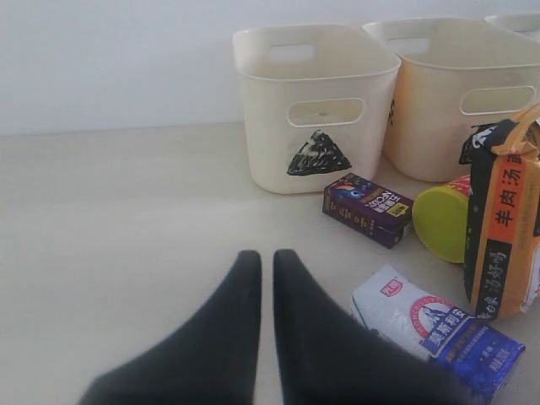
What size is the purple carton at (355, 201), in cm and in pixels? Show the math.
Real span: about 9.2 cm
Edge pixels: (326, 187), (409, 228)
Apparent span = sqrt((409 - 326)^2 + (228 - 187)^2) = 93 px
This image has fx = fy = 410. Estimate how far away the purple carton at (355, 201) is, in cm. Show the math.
Depth = focal length * real span / apparent span = 410 * 9.2 / 93 = 40.6 cm
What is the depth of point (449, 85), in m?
0.42
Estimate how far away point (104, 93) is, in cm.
63.3
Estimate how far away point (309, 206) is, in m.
0.47
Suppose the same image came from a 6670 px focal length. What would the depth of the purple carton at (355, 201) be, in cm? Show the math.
Depth = focal length * real span / apparent span = 6670 * 9.2 / 93 = 659.8 cm
